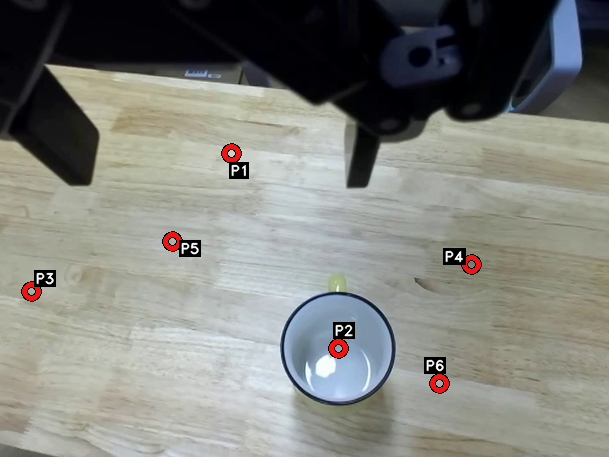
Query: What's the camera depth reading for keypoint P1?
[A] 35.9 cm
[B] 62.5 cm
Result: [B]
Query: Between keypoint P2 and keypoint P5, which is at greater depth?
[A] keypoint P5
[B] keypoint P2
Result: [A]
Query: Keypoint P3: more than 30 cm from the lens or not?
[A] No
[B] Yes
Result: [B]
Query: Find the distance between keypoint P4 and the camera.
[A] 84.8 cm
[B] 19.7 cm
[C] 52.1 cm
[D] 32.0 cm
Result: [C]
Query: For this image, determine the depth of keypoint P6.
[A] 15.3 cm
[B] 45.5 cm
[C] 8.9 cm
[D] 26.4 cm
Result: [B]
